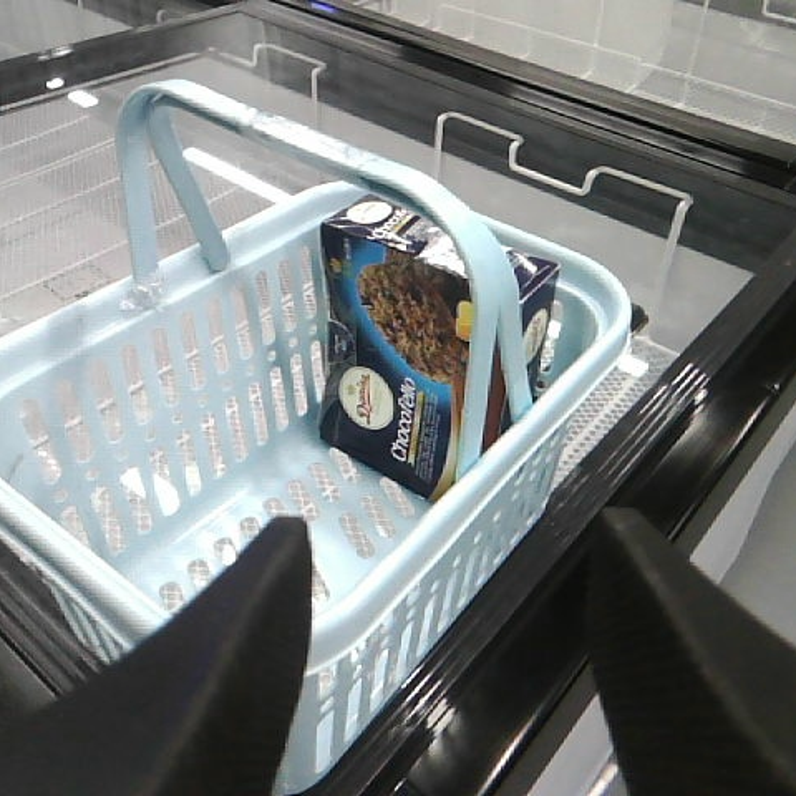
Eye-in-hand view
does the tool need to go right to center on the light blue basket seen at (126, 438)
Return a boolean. False
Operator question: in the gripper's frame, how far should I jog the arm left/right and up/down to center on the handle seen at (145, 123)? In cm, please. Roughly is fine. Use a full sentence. To line the gripper up with the handle seen at (145, 123) in its own frame, it should move 13 cm left and 4 cm up.
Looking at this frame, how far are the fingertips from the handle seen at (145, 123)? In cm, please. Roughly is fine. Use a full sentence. The handle seen at (145, 123) is located 29 cm from the end effector's fingertips.
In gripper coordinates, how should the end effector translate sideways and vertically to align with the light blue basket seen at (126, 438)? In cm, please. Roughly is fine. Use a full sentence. The sideways and vertical offset from the gripper's axis to the light blue basket seen at (126, 438) is 16 cm left and 12 cm down.
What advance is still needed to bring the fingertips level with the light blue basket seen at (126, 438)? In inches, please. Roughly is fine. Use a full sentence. Along where the gripper points, the separation between its tips and the light blue basket seen at (126, 438) is 11 in.
